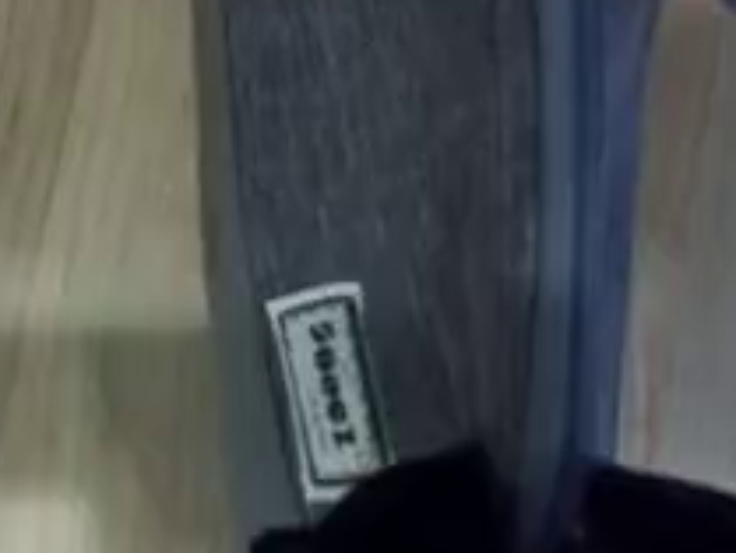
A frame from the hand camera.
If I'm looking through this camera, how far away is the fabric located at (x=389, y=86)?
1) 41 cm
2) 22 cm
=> 2)
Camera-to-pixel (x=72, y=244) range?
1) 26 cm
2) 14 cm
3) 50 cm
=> 1)
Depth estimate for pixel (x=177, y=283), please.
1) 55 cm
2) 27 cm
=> 2)
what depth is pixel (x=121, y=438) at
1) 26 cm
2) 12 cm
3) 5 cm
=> 1)
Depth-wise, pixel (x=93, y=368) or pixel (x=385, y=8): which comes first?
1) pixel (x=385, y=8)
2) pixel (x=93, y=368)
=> 1)
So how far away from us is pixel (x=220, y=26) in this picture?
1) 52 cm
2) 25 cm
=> 2)
